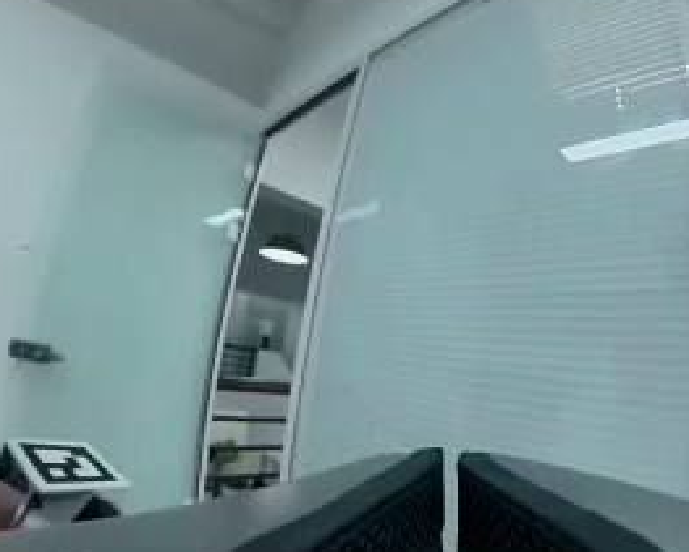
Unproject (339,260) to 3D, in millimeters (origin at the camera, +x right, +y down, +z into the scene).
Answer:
(-19, -51, 1300)

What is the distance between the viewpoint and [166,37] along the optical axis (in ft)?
6.38

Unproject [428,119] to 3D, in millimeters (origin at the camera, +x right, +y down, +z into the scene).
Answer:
(239, -476, 1117)

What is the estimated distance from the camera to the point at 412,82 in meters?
1.23

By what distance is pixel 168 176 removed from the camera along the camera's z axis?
196.6 cm

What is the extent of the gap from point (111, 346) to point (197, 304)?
1.494 feet

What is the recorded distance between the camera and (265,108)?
224.9 cm

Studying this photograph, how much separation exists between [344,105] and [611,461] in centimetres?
174.8

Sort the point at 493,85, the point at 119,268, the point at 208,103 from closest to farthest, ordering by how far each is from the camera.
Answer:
the point at 493,85
the point at 119,268
the point at 208,103

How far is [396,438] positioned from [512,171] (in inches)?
27.62

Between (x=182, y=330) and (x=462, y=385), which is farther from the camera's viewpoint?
(x=182, y=330)

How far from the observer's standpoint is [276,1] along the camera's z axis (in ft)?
7.69

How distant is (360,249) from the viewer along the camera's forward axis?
1.22 m

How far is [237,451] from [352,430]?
1.67 metres

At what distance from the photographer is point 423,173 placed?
1.08 metres

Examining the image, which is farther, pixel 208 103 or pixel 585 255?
pixel 208 103

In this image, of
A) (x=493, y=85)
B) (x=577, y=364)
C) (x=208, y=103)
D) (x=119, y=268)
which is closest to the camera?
(x=577, y=364)

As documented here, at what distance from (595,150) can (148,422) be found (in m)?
2.09

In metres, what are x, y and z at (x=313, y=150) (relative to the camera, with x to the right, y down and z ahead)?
(-0.189, -0.690, 2.157)

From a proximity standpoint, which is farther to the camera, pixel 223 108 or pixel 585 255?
pixel 223 108

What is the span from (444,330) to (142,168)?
1711 mm

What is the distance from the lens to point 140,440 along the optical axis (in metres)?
1.80

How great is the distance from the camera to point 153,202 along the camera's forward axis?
75.56 inches
